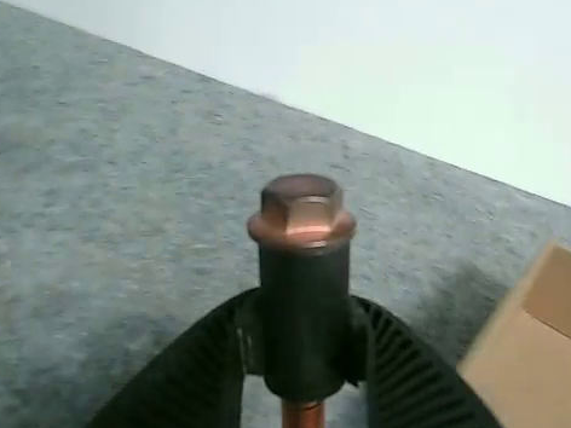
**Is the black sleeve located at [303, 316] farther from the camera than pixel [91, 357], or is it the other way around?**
pixel [91, 357]

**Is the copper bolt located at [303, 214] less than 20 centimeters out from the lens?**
yes

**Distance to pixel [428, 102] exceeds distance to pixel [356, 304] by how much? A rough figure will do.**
~30 centimeters

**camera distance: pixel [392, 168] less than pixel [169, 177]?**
no

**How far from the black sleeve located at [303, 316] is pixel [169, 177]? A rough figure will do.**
~25 centimeters

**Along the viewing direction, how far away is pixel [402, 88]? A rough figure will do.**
~42 centimeters

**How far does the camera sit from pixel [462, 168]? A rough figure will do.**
~43 centimeters

